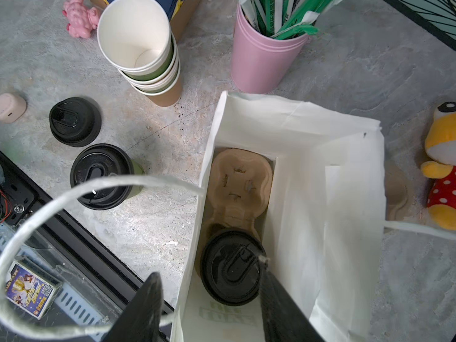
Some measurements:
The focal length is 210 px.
If your eyes travel down the frame, which of the packed cup or the loose lid is the final one they meet? -> the packed cup
Cropping away the upper part of the picture bit by bit, which of the loose lid or the pulp carrier is the last to remain? -> the pulp carrier
If I pad the canvas so the loose lid ends up centred, which side needs no padding, left or right? -> right
After a quarter turn clockwise of the image, which of the pulp carrier or the packed cup lies closer to the right edge? -> the pulp carrier
If a scanner moves across this frame right to left, which of the loose lid or the packed cup gets scanned earlier? -> the packed cup
If a fog effect that thickens with distance were added to this image, which of the packed cup or the loose lid would look more washed out? -> the loose lid
